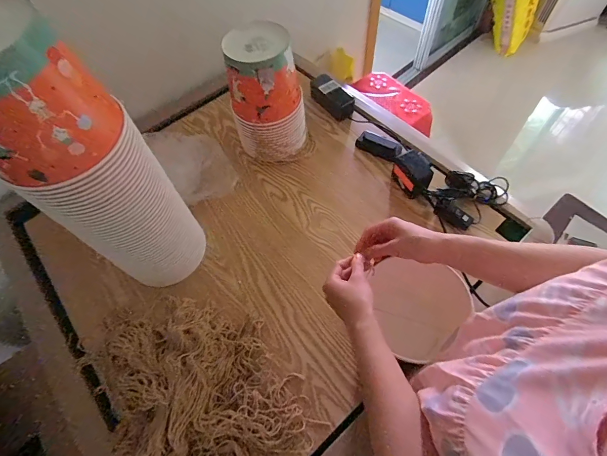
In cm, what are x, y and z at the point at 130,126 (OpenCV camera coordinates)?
(-23.6, -13.9, 45.7)

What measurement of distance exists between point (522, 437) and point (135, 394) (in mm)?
515

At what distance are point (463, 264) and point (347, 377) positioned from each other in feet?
0.899

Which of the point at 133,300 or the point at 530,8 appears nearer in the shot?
the point at 133,300

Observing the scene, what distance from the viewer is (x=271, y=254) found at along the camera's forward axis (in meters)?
0.688

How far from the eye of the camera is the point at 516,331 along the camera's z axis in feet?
1.048

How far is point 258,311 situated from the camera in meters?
0.625

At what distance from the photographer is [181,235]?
1.947ft

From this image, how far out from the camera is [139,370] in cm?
53.9

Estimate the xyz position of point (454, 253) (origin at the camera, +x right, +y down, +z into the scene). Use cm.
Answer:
(20.8, 3.4, 45.6)

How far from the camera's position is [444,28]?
1.903 m

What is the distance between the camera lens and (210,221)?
72.1cm

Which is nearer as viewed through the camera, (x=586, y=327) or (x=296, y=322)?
(x=586, y=327)

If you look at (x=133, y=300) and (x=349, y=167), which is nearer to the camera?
(x=133, y=300)

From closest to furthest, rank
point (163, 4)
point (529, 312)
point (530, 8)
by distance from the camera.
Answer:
point (529, 312)
point (163, 4)
point (530, 8)

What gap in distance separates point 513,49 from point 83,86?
2251 millimetres

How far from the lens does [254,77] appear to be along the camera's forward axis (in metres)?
0.624

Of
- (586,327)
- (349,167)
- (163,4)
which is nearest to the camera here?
(586,327)

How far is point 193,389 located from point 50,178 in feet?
1.160

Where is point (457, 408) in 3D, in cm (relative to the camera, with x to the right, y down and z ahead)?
(13.3, 15.5, 28.5)

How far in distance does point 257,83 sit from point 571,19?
2.418 metres

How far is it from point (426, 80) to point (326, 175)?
5.303 ft

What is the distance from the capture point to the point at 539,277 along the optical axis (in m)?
0.413
